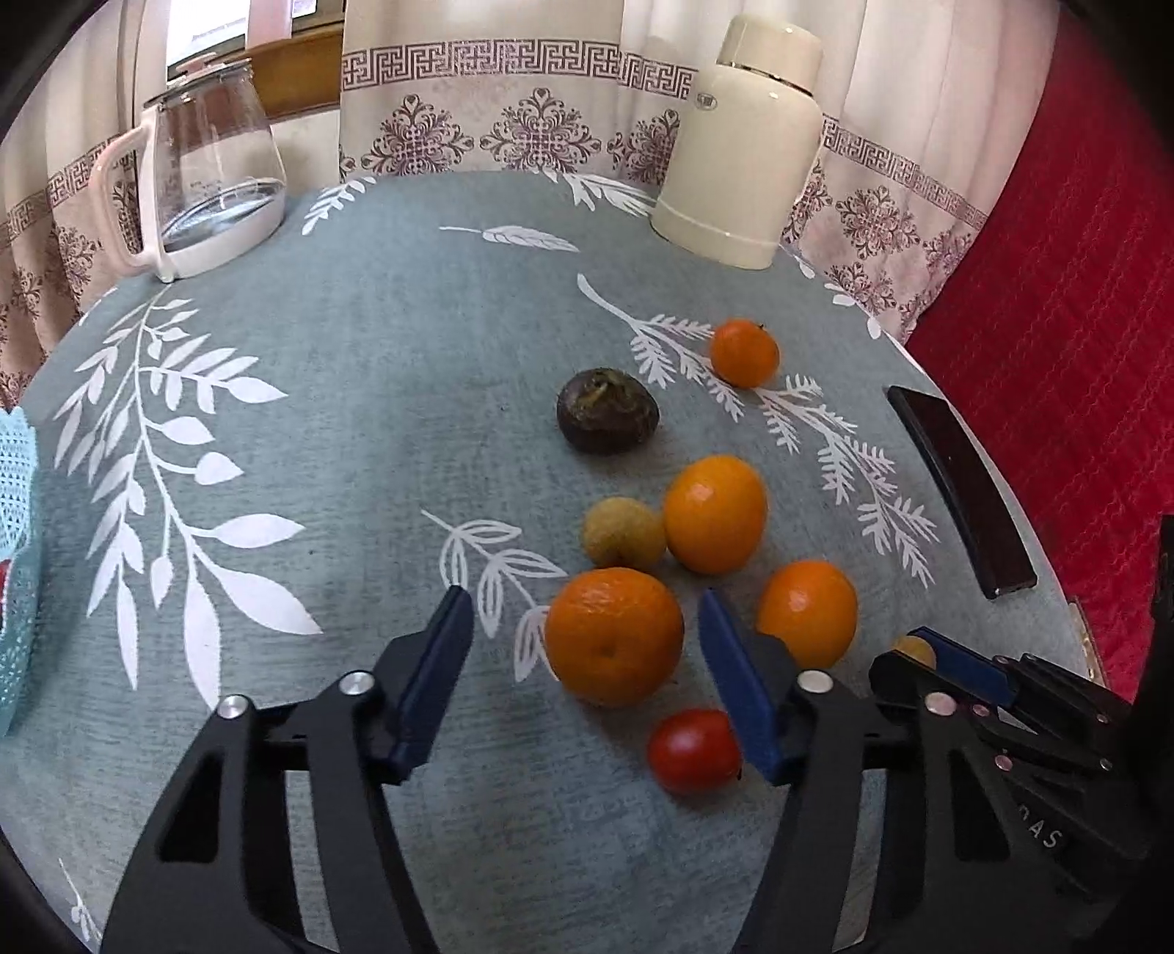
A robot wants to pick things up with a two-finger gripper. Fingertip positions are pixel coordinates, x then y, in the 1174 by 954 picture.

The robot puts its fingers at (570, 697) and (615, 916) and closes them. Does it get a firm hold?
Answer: No

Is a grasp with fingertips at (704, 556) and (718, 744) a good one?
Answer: No

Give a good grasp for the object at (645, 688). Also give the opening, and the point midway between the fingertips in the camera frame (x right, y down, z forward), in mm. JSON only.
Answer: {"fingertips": [[524, 590], [687, 705]], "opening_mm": 62, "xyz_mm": [7, 51, 129]}

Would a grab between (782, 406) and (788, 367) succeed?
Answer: No

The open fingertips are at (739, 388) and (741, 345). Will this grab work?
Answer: Yes

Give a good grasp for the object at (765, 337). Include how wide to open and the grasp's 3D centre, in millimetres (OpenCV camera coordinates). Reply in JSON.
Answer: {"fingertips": [[693, 346], [785, 378]], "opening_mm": 57, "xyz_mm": [88, -67, 235]}

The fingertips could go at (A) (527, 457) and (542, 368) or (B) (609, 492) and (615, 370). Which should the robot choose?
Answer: B

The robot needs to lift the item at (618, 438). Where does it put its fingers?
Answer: [[555, 369], [643, 489]]

